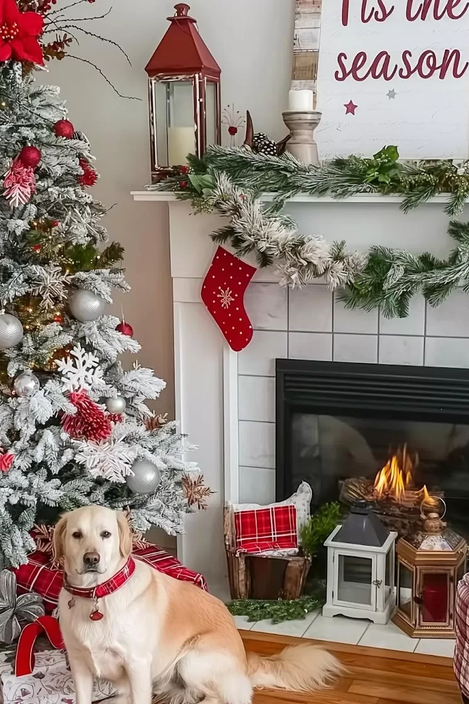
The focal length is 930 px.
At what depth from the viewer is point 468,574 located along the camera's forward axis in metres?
2.33

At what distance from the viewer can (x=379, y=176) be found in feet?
9.44

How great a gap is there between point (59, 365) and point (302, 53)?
53.5 inches

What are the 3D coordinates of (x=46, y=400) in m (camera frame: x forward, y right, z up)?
(2.76, -0.56, -0.15)

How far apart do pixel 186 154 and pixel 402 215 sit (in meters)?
0.76

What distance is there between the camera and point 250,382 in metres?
3.36

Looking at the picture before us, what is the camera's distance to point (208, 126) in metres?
3.33

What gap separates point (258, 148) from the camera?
306 centimetres

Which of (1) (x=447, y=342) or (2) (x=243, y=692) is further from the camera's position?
(1) (x=447, y=342)

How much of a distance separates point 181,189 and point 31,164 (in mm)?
537

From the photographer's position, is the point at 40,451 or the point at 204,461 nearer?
the point at 40,451

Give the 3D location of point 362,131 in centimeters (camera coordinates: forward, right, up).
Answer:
(314, 43, 74)

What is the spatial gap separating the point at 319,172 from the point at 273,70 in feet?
1.78

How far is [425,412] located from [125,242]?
130 centimetres

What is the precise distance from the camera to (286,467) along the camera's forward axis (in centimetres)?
335

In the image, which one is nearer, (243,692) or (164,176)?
(243,692)

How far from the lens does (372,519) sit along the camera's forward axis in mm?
3138

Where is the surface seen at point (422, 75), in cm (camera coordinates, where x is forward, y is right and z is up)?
(306, 62, 91)

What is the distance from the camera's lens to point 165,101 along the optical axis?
3219mm

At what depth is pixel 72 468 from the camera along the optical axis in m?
2.94

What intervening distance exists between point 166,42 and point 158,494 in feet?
4.94
